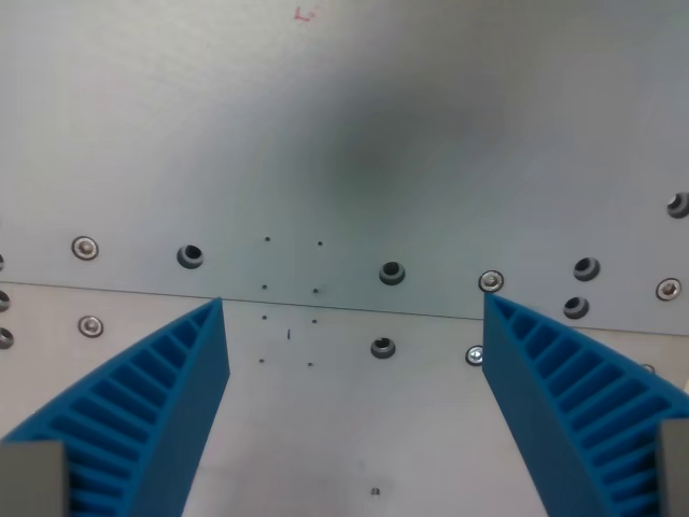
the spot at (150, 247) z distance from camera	45.0 cm.
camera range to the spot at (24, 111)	41.3 cm.
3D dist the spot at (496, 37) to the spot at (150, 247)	26.4 cm.
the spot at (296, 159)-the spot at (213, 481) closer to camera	The spot at (296, 159).
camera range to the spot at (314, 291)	46.3 cm.
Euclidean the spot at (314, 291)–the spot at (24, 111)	22.0 cm.
